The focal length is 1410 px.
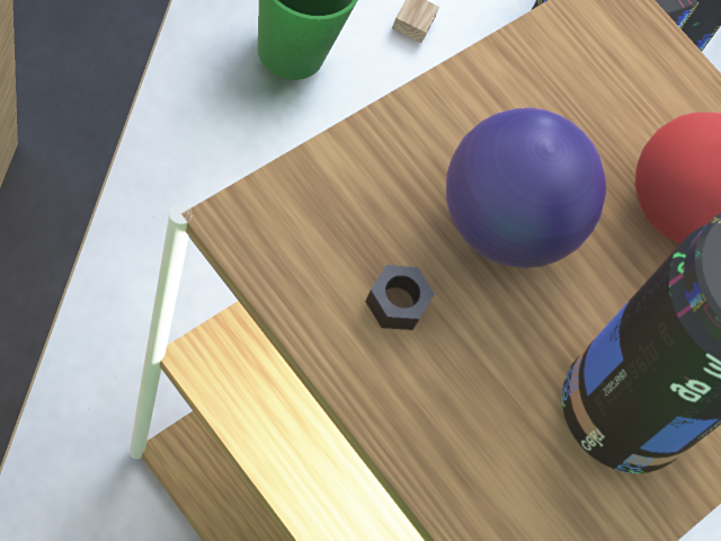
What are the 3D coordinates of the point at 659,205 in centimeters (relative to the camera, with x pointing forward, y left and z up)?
(65.7, -14.1, 3.0)

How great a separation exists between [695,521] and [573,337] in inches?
3.94

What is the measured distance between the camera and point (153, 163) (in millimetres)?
1051

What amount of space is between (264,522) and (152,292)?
7.33 inches

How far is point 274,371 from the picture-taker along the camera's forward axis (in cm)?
80.5

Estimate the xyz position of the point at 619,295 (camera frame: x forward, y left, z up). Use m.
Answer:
(0.672, -0.124, -0.012)

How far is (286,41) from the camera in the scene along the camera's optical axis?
105.1 cm

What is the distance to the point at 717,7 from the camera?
1112 mm

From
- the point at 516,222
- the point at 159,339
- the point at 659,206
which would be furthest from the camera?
the point at 159,339

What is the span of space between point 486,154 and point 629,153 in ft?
0.404

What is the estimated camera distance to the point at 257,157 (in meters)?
1.071

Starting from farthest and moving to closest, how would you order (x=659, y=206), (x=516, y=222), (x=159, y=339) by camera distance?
(x=159, y=339)
(x=659, y=206)
(x=516, y=222)

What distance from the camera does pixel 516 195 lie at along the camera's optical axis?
23.94 inches

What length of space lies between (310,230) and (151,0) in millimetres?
1660

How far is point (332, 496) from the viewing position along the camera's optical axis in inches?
30.70

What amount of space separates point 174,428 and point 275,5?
0.312 metres

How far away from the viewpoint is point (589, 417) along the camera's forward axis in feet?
1.998

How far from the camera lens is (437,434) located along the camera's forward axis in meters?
0.623

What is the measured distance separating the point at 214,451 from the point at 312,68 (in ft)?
1.048

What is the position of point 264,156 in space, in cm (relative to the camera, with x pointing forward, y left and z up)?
(107.3, 7.3, 8.7)

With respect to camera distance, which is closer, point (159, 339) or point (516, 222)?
point (516, 222)
